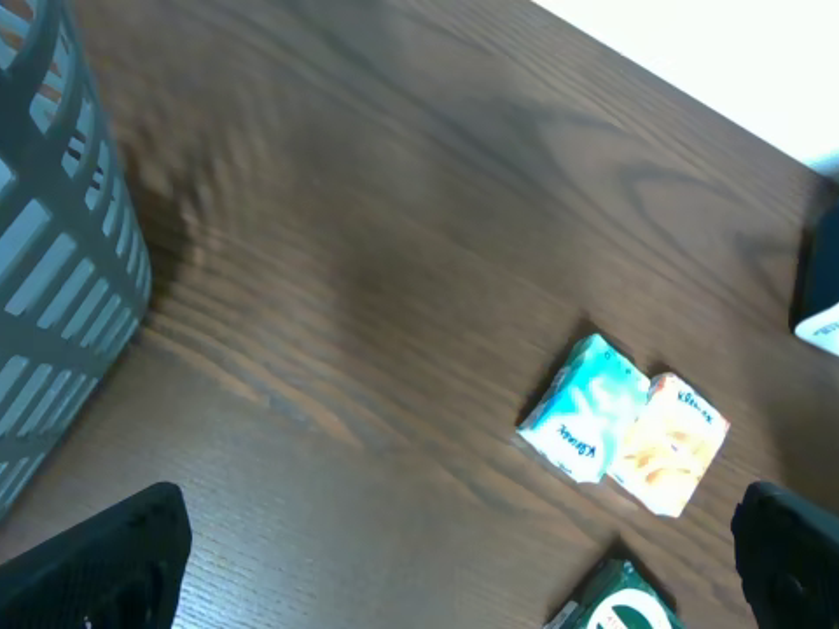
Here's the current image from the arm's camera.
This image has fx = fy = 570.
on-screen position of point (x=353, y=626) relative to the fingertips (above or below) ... below
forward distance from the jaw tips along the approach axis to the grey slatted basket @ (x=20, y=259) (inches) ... 4
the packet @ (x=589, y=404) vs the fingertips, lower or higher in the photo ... higher
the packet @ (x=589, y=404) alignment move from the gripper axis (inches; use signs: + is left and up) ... (-3, -5)
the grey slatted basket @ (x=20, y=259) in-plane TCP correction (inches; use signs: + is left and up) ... (+6, +0)
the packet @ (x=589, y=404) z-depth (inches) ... 13
